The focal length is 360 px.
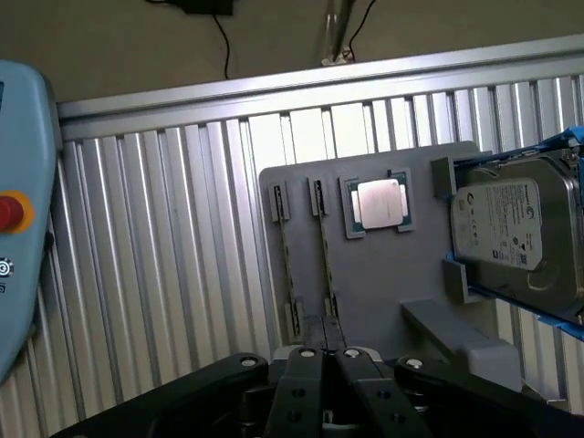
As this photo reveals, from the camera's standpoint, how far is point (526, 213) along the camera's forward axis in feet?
0.741

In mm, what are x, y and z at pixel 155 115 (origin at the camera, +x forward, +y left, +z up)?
(343, 130, 104)

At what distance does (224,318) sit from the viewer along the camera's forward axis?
1.147 ft

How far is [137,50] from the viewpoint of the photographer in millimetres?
1189

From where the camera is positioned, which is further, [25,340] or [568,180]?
[25,340]

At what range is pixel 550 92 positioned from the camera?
34.2 cm

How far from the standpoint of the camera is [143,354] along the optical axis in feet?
1.150

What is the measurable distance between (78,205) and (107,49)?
1.095 metres

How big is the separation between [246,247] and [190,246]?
0.055 metres

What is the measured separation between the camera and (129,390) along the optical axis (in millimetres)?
352

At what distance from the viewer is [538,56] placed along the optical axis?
0.337 metres

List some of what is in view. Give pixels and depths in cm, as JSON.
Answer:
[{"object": "red button", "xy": [18, 219], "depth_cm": 30.1}, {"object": "silver hard drive", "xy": [516, 233], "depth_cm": 23.9}, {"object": "processor chip", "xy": [379, 204], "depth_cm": 32.4}, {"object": "narrow strip", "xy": [286, 255], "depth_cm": 33.7}]

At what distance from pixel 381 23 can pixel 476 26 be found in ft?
1.014

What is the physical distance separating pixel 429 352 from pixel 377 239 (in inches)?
4.75

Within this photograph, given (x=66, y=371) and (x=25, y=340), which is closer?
(x=25, y=340)

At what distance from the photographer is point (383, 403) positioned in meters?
0.079

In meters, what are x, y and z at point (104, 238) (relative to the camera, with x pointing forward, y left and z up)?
(0.348, 0.182, -0.015)

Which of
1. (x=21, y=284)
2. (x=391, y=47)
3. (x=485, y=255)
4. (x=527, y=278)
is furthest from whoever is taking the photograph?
(x=391, y=47)
